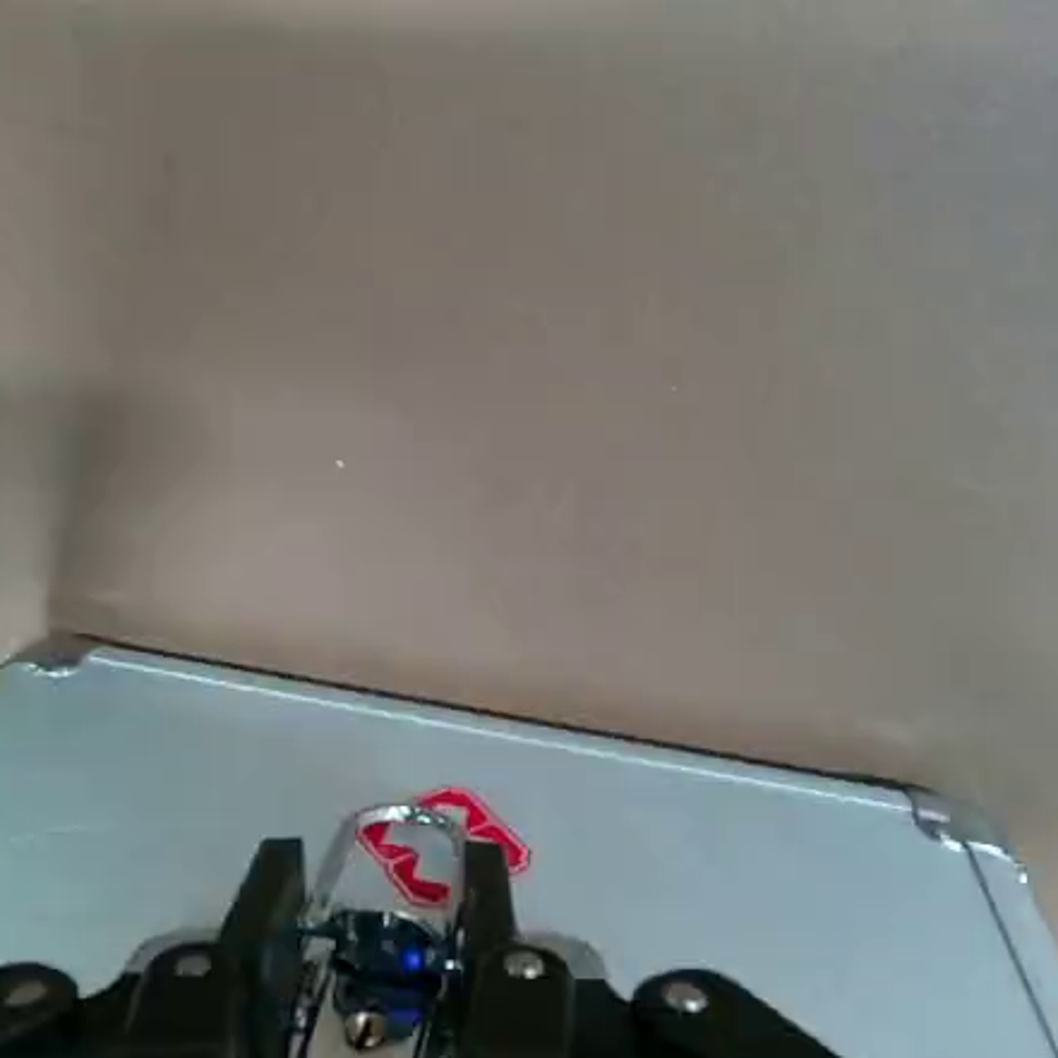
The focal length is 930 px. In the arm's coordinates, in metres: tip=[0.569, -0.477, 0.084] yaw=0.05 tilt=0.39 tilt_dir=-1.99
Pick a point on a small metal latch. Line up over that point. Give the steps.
Small metal latch: pixel (382, 893)
Going straight down, the gripper lands at: (386, 890)
Gap right in the picture ≈ -0.006 m
Gap up in the picture ≈ -0.017 m
Picture right, in the arm's axes = (cos(yaw), sin(yaw)) = (cos(0.05), sin(0.05)) = (0.999, 0.050)
Picture up, in the arm's axes = (-sin(yaw), cos(yaw)) = (-0.050, 0.999)
Move = gap right × picture right + gap up × picture up = -0.006 × (0.999, 0.050) + (-0.017) × (-0.050, 0.999) = (-0.005, -0.017) m
Target = tip + move = (0.569, -0.477) + (-0.005, -0.017) = (0.564, -0.494) m
Distance to move = √((-0.005)² + (-0.017)²) = 0.018 m
Lined up before moving (within 0.02 m)? 0.018 < 0.02, so yes
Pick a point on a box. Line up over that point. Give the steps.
Box: pixel (672, 840)
Going straight down, the gripper lands at: (386, 890)
Gap right in the picture ≈ 0.050 m
Gap up in the picture ≈ -0.024 m (as if seen from straight overhead; perspective puts the point's pixel above the landing spot)
Picture right, in the arm's axes = (cos(yaw), sin(yaw)) = (cos(0.05), sin(0.05)) = (0.999, 0.050)
Picture up, in the arm's axes = (-sin(yaw), cos(yaw)) = (-0.050, 0.999)
Move = gap right × picture right + gap up × picture up = 0.050 × (0.999, 0.050) + (-0.024) × (-0.050, 0.999) = (0.051, -0.021) m
Target = tip + move = (0.569, -0.477) + (0.051, -0.021) = (0.620, -0.498) m
Distance to move = √(0.051² + (-0.021)²) = 0.055 m
Lined up before moving (within 0.02 m)? 0.055 ≥ 0.02, so no
